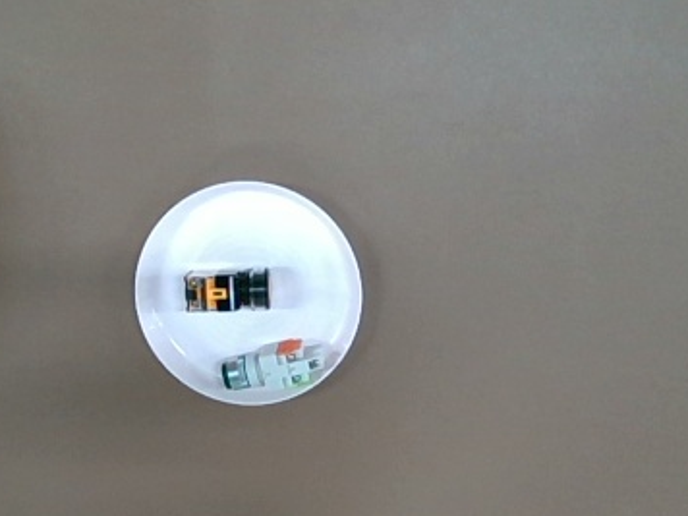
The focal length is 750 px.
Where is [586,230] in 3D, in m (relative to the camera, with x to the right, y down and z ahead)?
(0.193, -0.021, 0.605)

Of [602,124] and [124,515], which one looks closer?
[602,124]

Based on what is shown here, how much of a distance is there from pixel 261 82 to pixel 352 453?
31.7 cm

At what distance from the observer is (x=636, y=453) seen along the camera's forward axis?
0.631 metres

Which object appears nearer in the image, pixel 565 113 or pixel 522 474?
pixel 565 113

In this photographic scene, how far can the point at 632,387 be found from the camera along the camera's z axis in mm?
623

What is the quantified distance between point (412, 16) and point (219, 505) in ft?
1.441

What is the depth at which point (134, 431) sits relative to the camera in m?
0.640

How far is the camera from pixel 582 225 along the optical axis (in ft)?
1.982

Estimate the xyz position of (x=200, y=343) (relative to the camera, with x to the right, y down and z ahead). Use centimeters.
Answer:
(-12.1, 7.2, 62.0)

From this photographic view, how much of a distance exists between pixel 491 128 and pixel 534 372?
20.2 cm

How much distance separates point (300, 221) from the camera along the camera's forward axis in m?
0.600

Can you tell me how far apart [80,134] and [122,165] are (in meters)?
0.042

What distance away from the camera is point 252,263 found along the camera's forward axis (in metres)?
0.608

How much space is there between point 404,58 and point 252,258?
19.6 centimetres

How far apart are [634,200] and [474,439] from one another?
9.24 inches

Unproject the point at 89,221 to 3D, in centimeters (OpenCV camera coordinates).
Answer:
(-21.0, -3.0, 61.3)

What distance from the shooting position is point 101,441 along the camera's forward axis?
0.641 meters

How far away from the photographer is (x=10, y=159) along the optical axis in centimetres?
60.7

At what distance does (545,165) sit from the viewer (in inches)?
23.55
